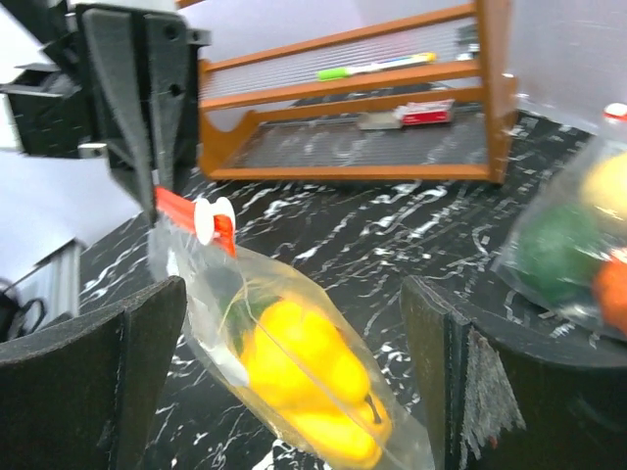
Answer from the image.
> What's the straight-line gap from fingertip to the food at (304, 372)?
Around 12.5cm.
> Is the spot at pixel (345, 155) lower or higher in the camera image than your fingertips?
Higher.
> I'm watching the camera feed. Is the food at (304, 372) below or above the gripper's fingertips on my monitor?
Below.
